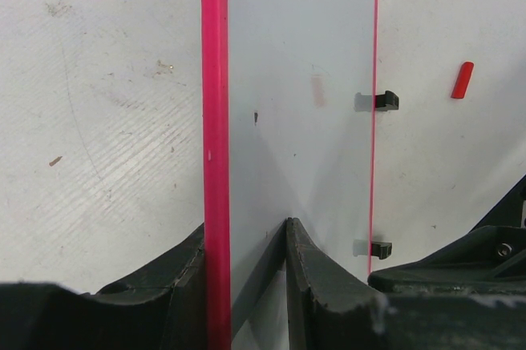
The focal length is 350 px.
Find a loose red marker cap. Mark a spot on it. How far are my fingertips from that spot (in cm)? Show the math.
Where the fingertips would meet: at (253, 224), depth ~ 14.9 cm
Loose red marker cap: at (462, 79), depth ~ 37.7 cm
Ahead = object depth - fingertip depth = 37.7 - 14.9 = 22.8 cm
Right of the fingertips ~ 22.0 cm
Down from the fingertips ~ -13.3 cm
Total distance = sqrt(ahead**2 + right**2 + down**2) = sqrt(22.8**2 + 22.0**2 + (-13.3)**2) = 34.4 cm
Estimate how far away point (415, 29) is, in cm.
36.5
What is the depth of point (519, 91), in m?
0.399
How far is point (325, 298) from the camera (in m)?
0.068
